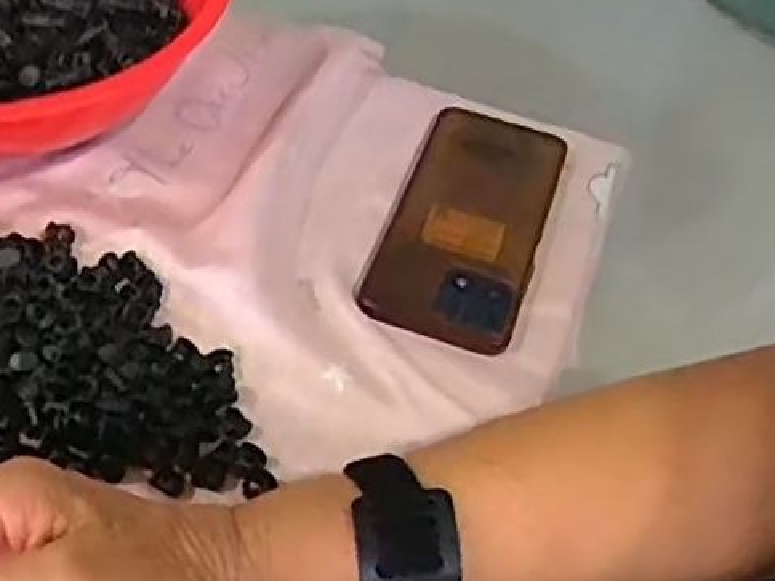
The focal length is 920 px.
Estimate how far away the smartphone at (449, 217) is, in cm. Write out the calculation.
Edges: (501, 118), (427, 338)
Real size across the line of sight ≈ 12.3 cm
Apparent size = √((501 - 427)² + (338 - 118)²) = 232 px
Depth = focal length · real size / apparent size = 920 · 12.3 / 232 = 48.8 cm
